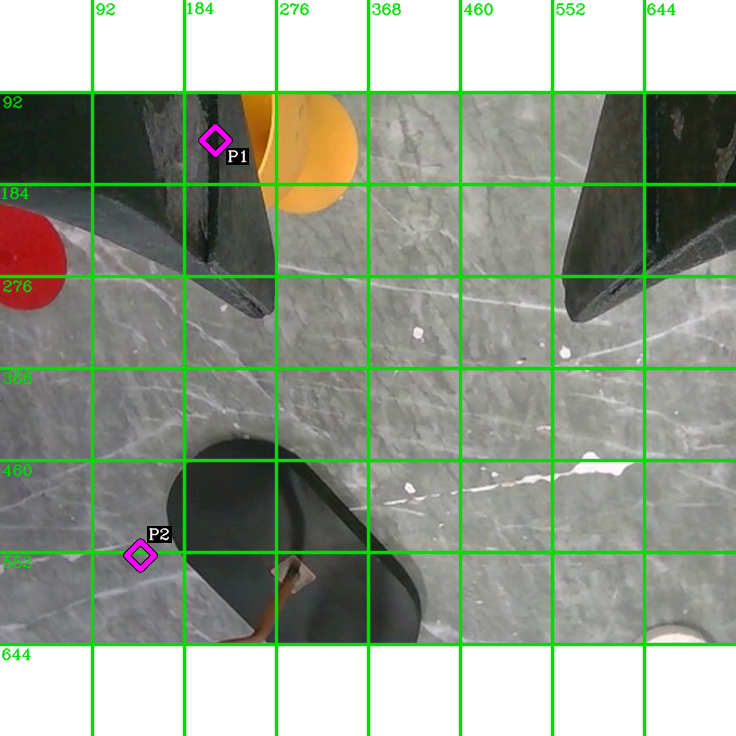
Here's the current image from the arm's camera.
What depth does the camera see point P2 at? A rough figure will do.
around 466 millimetres
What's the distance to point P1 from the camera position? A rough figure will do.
around 107 millimetres
